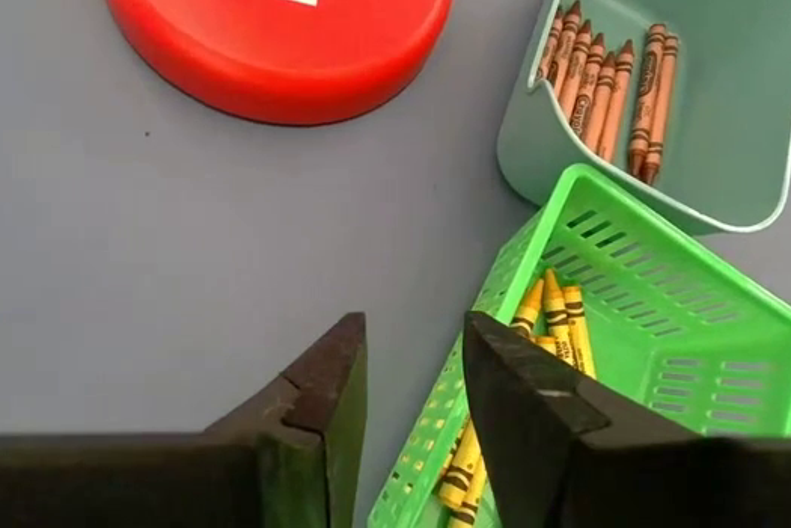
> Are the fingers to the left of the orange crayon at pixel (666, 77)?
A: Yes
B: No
A
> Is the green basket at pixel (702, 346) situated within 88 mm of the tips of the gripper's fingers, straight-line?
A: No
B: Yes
A
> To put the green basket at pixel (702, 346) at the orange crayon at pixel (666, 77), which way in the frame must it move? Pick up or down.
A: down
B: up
B
